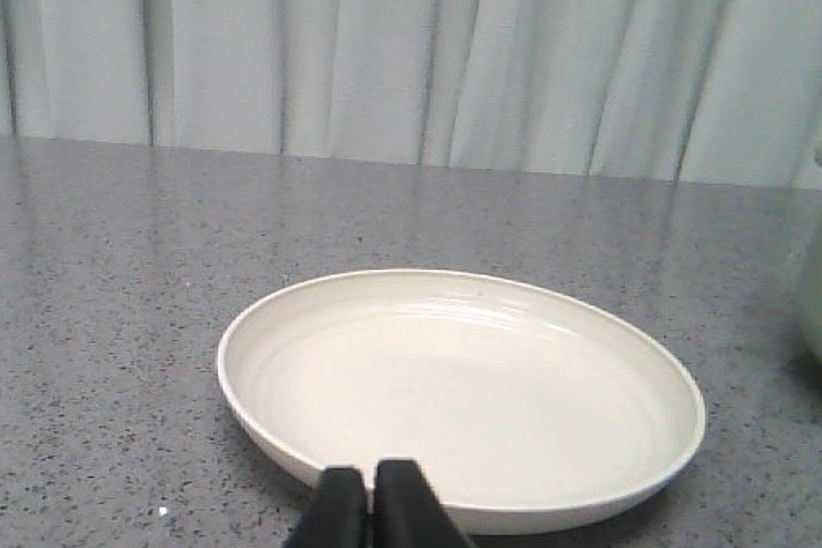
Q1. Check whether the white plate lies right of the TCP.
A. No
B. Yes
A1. B. Yes

